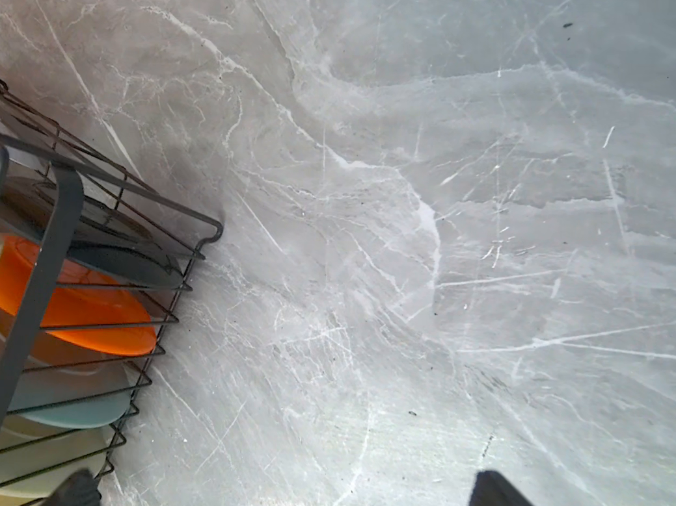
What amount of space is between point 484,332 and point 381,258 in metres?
0.076

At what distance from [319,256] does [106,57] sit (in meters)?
0.318

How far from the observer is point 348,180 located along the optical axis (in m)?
0.317

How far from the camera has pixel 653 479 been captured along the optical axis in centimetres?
24.1

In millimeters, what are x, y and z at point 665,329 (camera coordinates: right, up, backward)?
(166, -36, -245)

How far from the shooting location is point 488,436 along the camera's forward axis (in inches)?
10.61

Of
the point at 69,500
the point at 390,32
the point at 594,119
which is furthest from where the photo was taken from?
the point at 390,32

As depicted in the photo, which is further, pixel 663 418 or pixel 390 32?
pixel 390 32

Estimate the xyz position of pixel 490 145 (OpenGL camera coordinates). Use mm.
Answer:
(93, 63, -283)

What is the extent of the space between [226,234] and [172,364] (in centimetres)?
11.5

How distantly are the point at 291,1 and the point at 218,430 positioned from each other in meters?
0.327

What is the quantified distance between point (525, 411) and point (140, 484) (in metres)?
0.311

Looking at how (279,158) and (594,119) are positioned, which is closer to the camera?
(594,119)

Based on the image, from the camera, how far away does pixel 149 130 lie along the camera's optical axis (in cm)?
39.7

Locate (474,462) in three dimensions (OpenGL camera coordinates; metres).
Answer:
(0.079, -0.115, -0.271)

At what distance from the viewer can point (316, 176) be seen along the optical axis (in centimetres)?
32.7

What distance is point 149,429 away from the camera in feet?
1.198

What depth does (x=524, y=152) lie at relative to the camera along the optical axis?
0.276 meters

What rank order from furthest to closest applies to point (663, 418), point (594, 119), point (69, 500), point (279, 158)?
1. point (279, 158)
2. point (594, 119)
3. point (663, 418)
4. point (69, 500)

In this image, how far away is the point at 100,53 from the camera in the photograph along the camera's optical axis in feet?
1.428

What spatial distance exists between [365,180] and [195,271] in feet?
0.530

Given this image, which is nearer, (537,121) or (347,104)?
(537,121)

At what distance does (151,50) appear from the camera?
405mm
